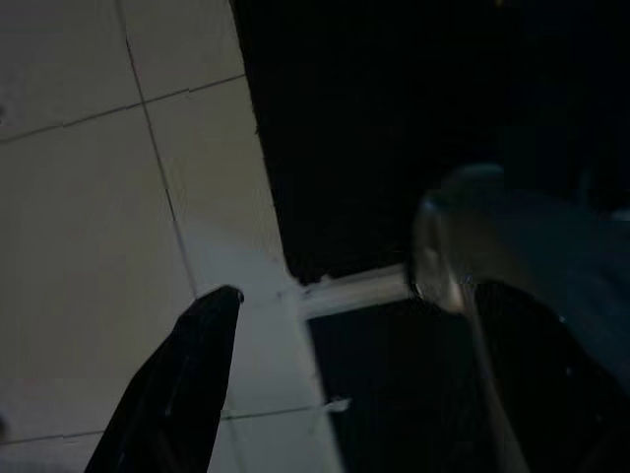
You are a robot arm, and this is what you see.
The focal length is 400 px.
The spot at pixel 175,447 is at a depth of 0.069 metres.
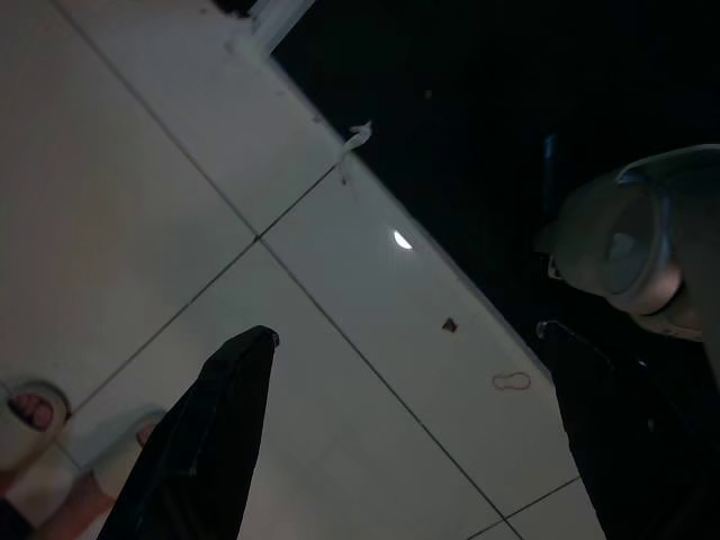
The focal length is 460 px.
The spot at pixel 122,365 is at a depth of 0.649 metres.
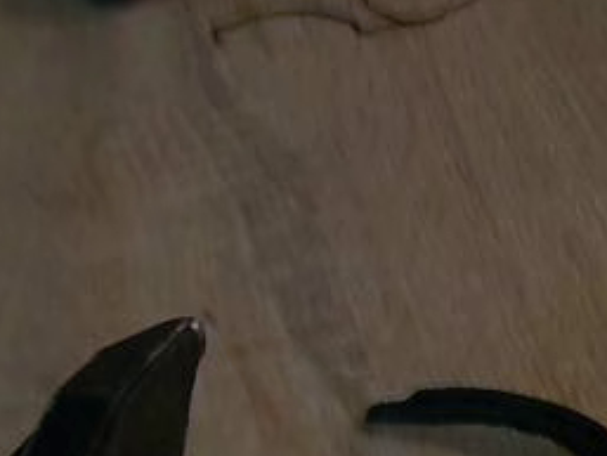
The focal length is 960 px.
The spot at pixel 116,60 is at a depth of 0.331 metres.
